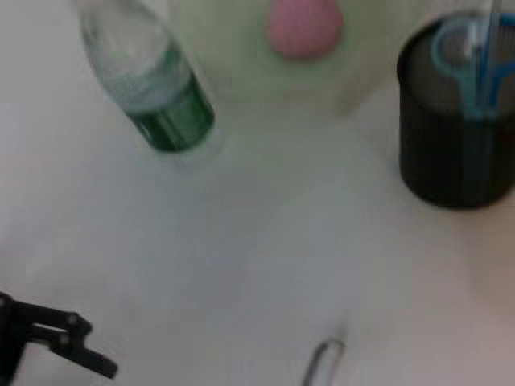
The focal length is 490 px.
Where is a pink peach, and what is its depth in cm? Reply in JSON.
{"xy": [305, 24], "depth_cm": 40.5}
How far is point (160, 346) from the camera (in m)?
0.334
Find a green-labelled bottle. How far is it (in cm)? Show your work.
Position in the image: (154, 89)
Edges: (106, 93), (179, 49)
Apparent span = √((179 - 106)² + (93 - 49)²) = 85 px
Actual span ≈ 5.9 cm
Distance = focal length · actual span / apparent span = 490 · 5.9 / 85 = 34.0 cm
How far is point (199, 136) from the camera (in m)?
0.371
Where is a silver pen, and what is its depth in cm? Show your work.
Position in the image: (321, 363)
Edges: (314, 350), (341, 359)
Apparent span = √((341 - 314)² + (359 - 350)²) = 28 px
Actual span ≈ 1.6 cm
Distance = focal length · actual span / apparent span = 490 · 1.6 / 28 = 28.0 cm
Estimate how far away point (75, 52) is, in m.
0.540
